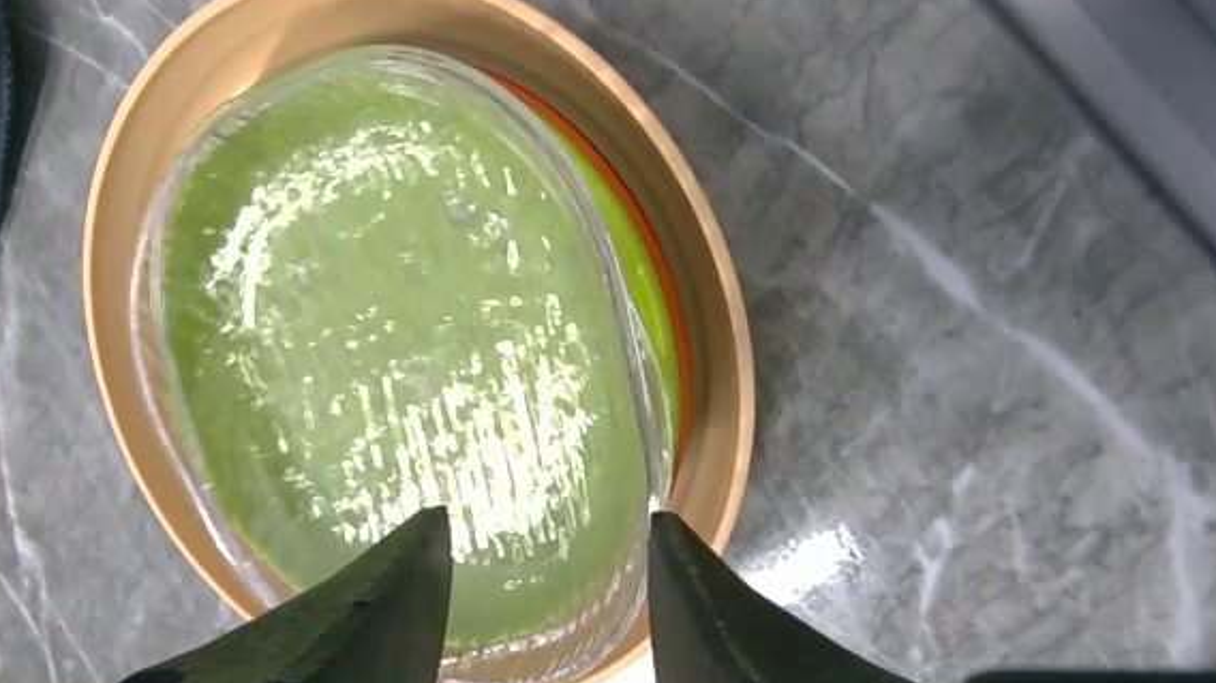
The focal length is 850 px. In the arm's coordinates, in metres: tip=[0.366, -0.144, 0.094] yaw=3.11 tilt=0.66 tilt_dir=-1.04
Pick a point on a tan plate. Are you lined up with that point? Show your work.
Tan plate: pixel (298, 11)
Going straight down, the gripper lands at: (627, 448)
Gap right in the image ≈ -0.087 m
Gap up in the image ≈ 0.094 m
Image right, in the arm's axes = (cos(yaw), sin(yaw)) = (cos(3.11), sin(3.11)) = (-1.000, 0.032)
Image up, in the arm's axes = (-sin(yaw), cos(yaw)) = (-0.032, -1.000)
Move = gap right × image right + gap up × image up = -0.087 × (-1.000, 0.032) + 0.094 × (-0.032, -1.000) = (0.084, -0.097) m
Target = tip + move = (0.366, -0.144) + (0.084, -0.097) = (0.450, -0.241) m
Length of the move = √(0.084² + (-0.097)²) = 0.128 m
Lined up (within 0.02 m)? 0.128 ≥ 0.02, so no
